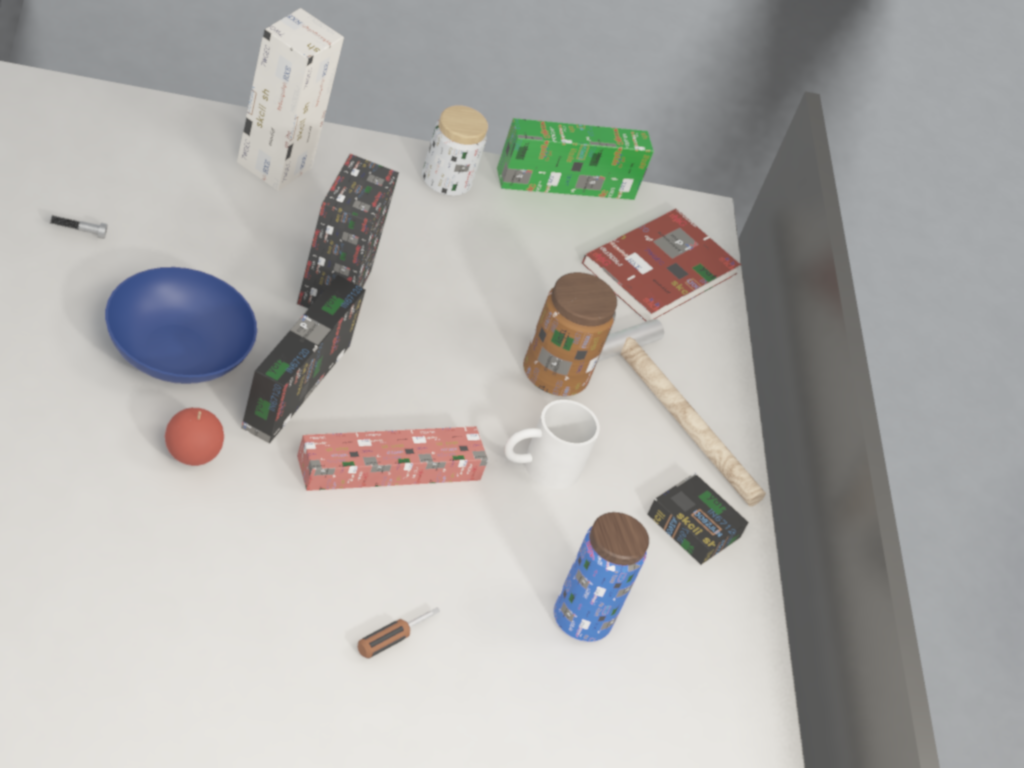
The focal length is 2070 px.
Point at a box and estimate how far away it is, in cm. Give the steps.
Position in the image: (302, 359)
Opposite edges: (244, 429), (361, 287)
Size in the image = sqrt((361 - 244)^2 + (429 - 287)^2) = 184 px
True size ≈ 20.9 cm
Depth = focal length * true size / size in the image = 2070 * 20.9 / 184 = 235.1 cm
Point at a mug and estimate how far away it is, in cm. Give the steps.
Position in the image: (557, 444)
Opposite edges: (530, 475), (586, 407)
Size in the image = sqrt((586 - 530)^2 + (475 - 407)^2) = 88 px
True size ≈ 9.9 cm
Depth = focal length * true size / size in the image = 2070 * 9.9 / 88 = 232.9 cm
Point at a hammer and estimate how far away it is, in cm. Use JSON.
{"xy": [679, 405], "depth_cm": 243.4}
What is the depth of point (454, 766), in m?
2.045
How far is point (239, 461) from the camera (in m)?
2.240
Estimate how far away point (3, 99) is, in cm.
253.2
